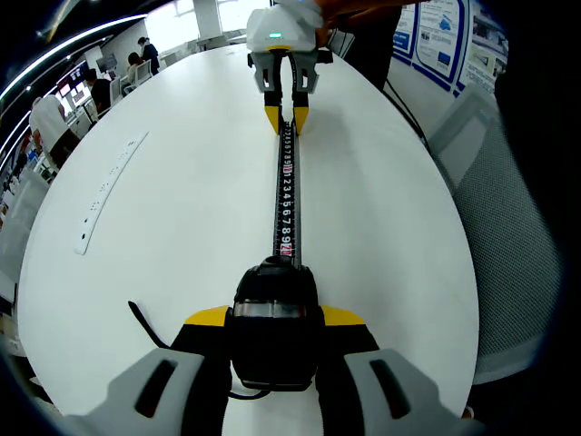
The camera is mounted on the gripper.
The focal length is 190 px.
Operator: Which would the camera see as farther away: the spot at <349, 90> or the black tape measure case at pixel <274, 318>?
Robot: spot at <349, 90>
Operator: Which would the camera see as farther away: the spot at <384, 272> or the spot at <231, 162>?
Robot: spot at <231, 162>
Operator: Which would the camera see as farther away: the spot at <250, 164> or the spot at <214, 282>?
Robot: spot at <250, 164>
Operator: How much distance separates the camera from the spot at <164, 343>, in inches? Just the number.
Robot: 5.1
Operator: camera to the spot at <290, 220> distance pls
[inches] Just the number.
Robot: 7.3
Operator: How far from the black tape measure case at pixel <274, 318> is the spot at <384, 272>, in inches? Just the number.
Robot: 5.3
